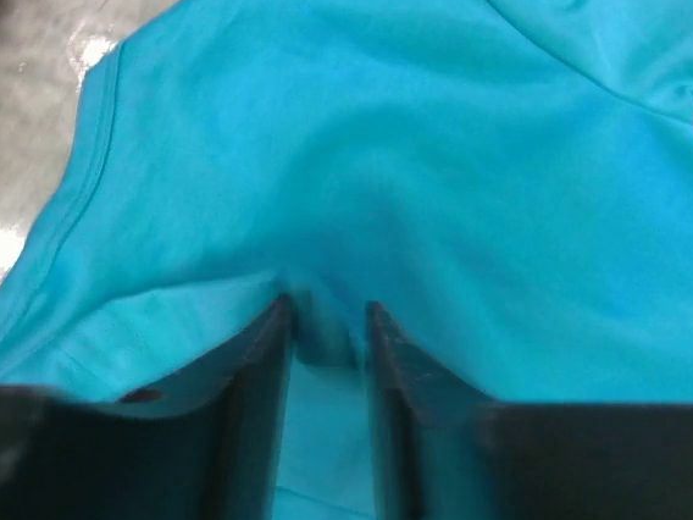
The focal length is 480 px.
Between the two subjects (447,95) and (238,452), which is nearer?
(238,452)

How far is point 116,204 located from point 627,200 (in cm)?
23.2

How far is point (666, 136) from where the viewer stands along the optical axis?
226mm

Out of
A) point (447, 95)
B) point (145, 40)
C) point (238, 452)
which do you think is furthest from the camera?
point (447, 95)

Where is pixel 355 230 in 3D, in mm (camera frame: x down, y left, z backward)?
(-13, -4, -206)

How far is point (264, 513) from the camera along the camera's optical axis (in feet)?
0.334

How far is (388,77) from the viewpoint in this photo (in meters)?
0.197

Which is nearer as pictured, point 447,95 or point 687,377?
point 447,95

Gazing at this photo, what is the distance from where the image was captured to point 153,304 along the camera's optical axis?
0.630 feet

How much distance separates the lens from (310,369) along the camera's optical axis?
0.688 ft

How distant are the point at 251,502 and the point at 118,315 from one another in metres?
0.127

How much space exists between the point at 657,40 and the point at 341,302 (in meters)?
0.188

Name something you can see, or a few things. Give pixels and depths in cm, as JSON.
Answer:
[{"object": "teal cloth", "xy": [422, 143], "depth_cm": 20.6}]

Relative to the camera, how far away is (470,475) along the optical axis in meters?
0.035

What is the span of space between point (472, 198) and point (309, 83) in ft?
0.288

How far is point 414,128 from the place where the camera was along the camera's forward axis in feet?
0.668

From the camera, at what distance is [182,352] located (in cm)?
19.6

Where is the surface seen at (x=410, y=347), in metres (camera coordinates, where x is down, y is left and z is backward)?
(0.019, -0.014, -0.104)
